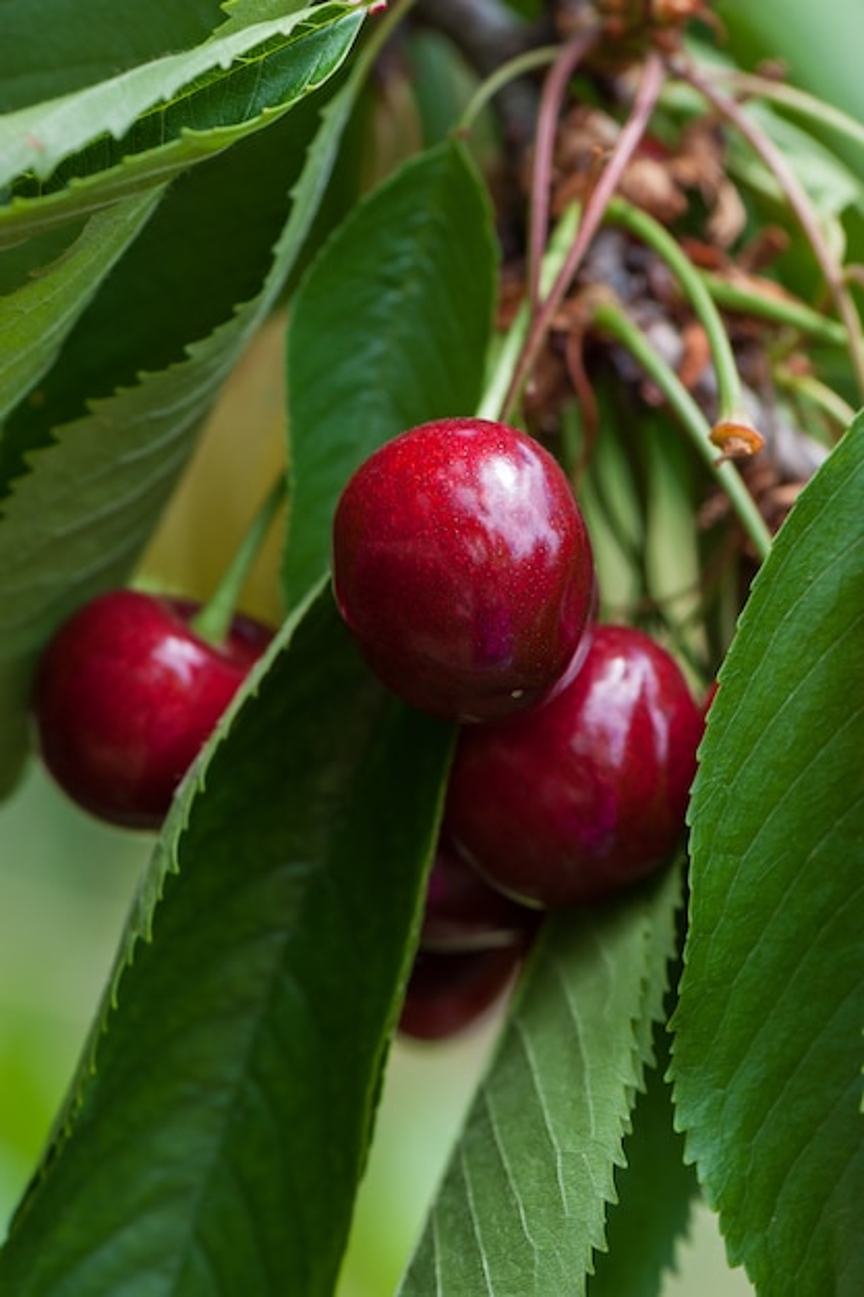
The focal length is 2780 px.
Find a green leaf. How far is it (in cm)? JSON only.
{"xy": [384, 336], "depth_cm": 25.9}
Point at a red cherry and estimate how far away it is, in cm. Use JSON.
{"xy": [465, 568], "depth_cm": 21.0}
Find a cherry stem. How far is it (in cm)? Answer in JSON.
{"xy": [591, 220], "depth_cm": 24.8}
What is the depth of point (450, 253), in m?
0.260
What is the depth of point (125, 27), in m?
0.242
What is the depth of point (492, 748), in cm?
23.2
